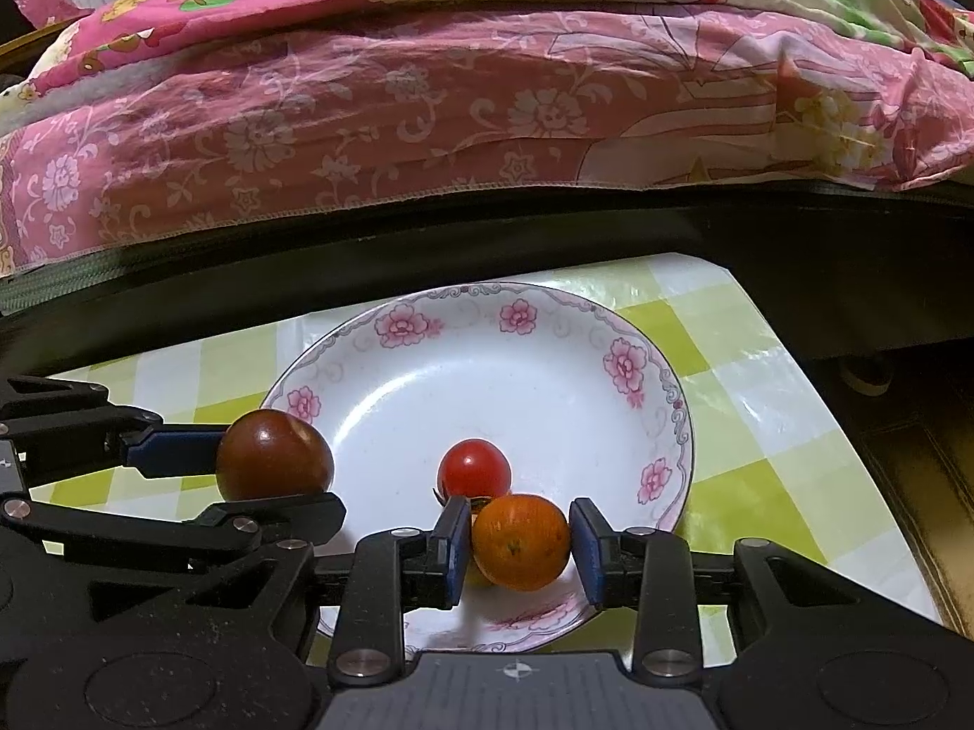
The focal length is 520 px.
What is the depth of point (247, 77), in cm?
23.7
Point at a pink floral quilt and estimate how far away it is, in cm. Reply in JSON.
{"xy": [517, 97], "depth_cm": 25.2}
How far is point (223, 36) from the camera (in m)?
0.230
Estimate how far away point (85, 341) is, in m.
0.286
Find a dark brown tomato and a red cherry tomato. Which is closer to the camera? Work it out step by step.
Dark brown tomato: pixel (275, 455), depth ~ 15.3 cm
Red cherry tomato: pixel (472, 469), depth ~ 18.7 cm
Comparison: 15.3 < 18.7
Closer to the camera: dark brown tomato
